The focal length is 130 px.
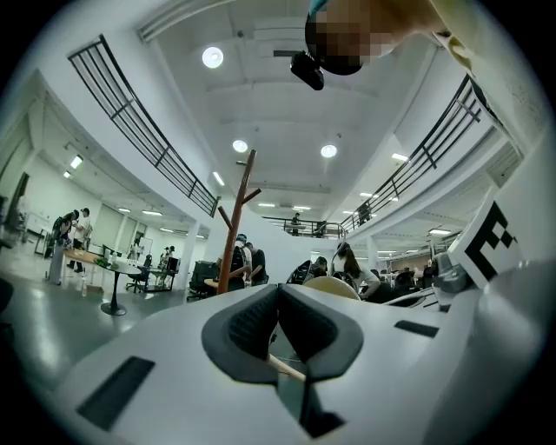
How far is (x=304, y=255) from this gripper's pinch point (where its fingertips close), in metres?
5.28

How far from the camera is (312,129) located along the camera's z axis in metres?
3.98

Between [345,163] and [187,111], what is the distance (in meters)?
6.17

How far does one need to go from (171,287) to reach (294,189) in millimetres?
6476

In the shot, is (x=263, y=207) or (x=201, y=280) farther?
(x=263, y=207)

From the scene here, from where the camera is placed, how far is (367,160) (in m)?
4.50

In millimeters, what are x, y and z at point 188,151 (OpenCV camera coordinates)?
(-3034, -2345, 3623)

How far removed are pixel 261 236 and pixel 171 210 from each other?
11.070 ft

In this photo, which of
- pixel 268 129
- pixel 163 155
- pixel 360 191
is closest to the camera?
pixel 163 155

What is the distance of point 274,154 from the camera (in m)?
5.04

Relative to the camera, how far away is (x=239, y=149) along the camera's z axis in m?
4.76

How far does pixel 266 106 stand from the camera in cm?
341.5

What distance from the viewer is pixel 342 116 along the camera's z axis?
10.997 feet

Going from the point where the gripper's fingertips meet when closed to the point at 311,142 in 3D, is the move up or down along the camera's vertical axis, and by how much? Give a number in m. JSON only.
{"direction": "up", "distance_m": 3.000}

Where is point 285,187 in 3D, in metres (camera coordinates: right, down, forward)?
(0.364, -1.697, 6.458)

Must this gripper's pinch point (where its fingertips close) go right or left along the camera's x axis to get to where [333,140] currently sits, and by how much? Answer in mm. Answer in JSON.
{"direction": "right", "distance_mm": 2015}

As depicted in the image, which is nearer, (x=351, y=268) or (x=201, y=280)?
(x=351, y=268)

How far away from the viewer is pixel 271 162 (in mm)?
5378

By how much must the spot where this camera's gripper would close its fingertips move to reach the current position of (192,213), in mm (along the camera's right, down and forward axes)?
(-2989, -321, 3993)

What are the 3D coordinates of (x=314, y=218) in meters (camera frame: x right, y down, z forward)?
(2.050, -0.138, 7.162)

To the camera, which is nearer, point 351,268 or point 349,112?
point 351,268

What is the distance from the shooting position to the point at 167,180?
114.21 inches

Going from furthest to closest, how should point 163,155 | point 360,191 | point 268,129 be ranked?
point 360,191 > point 268,129 > point 163,155

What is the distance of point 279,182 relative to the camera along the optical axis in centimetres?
638.4

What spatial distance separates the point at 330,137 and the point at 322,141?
31.3cm

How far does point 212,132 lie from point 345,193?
20.951 ft

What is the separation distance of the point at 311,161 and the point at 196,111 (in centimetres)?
472.0
